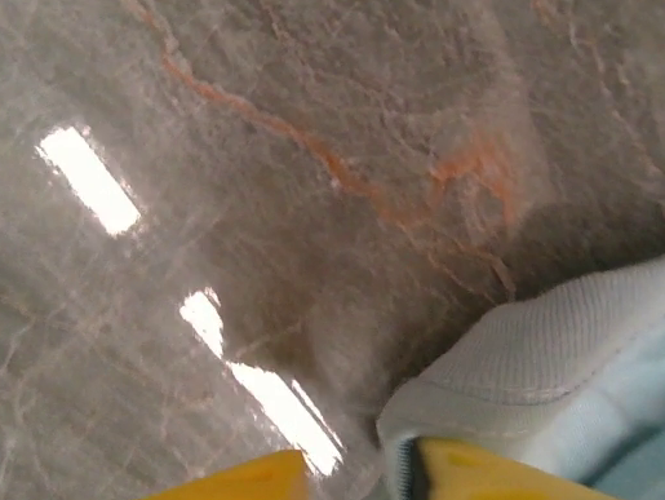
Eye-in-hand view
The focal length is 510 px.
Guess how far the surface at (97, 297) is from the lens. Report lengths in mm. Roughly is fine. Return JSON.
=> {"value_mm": 95}
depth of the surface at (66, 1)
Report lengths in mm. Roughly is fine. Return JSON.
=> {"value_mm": 76}
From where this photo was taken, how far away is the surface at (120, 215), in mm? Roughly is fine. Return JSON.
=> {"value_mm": 88}
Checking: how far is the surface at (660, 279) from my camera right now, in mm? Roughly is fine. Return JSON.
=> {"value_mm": 88}
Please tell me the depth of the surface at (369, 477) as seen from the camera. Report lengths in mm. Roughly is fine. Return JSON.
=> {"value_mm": 116}
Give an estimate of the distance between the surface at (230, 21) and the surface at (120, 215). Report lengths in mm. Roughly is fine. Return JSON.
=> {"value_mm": 37}
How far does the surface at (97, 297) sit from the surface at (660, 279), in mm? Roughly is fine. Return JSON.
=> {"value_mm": 103}
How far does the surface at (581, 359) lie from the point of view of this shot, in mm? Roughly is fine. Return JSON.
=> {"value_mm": 87}
